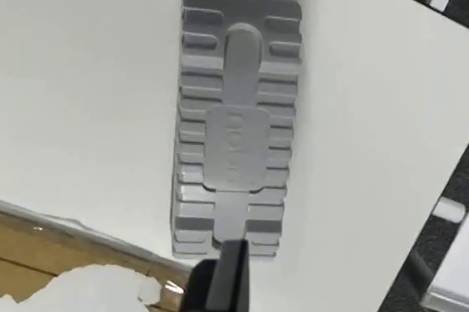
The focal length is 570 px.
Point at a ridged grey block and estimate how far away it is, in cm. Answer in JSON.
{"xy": [239, 56], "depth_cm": 25.8}
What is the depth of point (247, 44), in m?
0.258
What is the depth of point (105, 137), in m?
0.311
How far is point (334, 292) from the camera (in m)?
0.368
